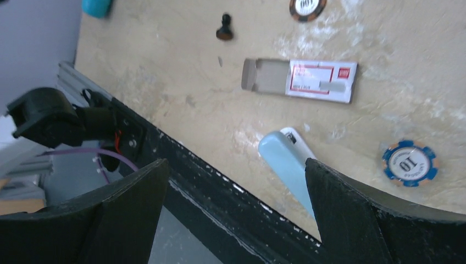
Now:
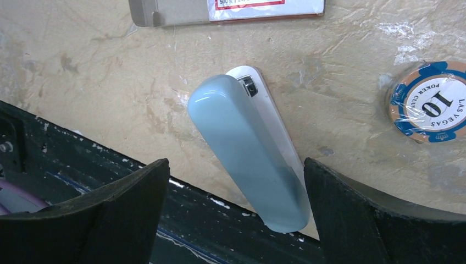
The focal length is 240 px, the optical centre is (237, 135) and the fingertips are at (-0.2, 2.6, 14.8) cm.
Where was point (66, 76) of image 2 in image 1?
[186, 107]
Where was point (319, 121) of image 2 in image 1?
[341, 164]
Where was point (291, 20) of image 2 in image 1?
[331, 102]
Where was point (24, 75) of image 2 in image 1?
[159, 101]
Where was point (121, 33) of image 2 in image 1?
[229, 89]
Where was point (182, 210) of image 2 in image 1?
[237, 209]
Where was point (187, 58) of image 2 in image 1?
[266, 111]
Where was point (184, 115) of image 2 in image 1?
[256, 145]
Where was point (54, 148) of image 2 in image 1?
[161, 150]
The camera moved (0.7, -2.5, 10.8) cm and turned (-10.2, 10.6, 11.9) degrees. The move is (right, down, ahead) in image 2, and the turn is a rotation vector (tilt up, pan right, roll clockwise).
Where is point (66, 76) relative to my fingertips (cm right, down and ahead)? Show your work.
Match in image 1: (186, 107)
Lens distortion: small
With the camera's turn undone = (186, 107) rotated by (10.2, -10.6, -11.9) degrees = (125, 77)
Disparity in x = 125 - 66 = 59 px
Pixels from centre = 125 - 237 = -112 px
Depth = (focal length · move right - pixels from centre · move ahead) / disparity = (240 · 0.7 - (-112) · 10.8) / 59 = (168 - (-1209.6)) / 59 = 1377.6 / 59 = 23.3 cm
Right of the camera ≈ -16.8 cm
Down from the camera ≈ -5.8 cm
Offset = (right, down, depth) - fingertips = (-16.8, -5.8, 23.3) - (-0.2, 2.6, 14.8) = (-16.6, -8.4, 8.5) cm
Between the fingers? no
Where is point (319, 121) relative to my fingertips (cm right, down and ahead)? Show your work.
Match in image 1: (341, 164)
Lens distortion: small
With the camera's turn undone = (341, 164) rotated by (10.2, -10.6, -11.9) degrees = (291, 105)
Disparity in x = 291 - 319 = -28 px
Pixels from centre = 291 - 237 = 54 px
Depth = (focal length · move right - pixels from centre · move ahead) / disparity = (240 · 0.7 - 54 · 10.8) / (-28) = (168 - 583.2) / (-28) = -415.2 / (-28) = 14.8 cm
Right of the camera = (x - centre x) · depth / focal length = (319 - 237) · 14.8 / 240 = 5.1 cm
Down from the camera = (y - centre y) · depth / focal length = (121 - 135) · 14.8 / 240 = -0.9 cm
Offset = (right, down, depth) - fingertips = (5.1, -0.9, 14.8) - (-0.2, 2.6, 14.8) = (5.3, -3.5, 0.0) cm
Between the fingers? no
